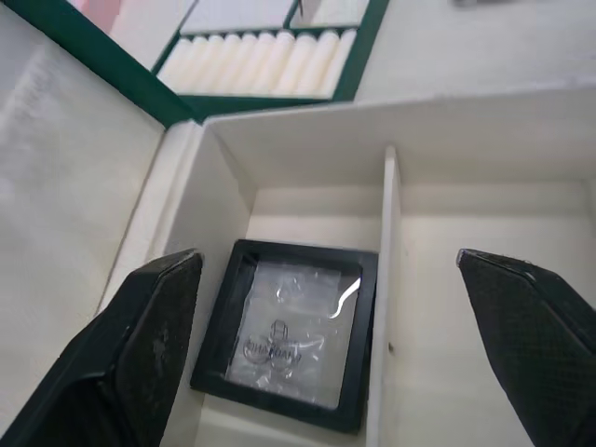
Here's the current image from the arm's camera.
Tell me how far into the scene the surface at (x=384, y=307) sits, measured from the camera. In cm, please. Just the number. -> 12.3
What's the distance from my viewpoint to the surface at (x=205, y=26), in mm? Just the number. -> 289
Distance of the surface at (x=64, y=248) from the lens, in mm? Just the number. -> 136
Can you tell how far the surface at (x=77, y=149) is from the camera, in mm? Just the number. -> 144
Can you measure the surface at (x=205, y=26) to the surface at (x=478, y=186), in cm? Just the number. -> 24.1
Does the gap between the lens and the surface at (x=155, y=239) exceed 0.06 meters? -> Yep
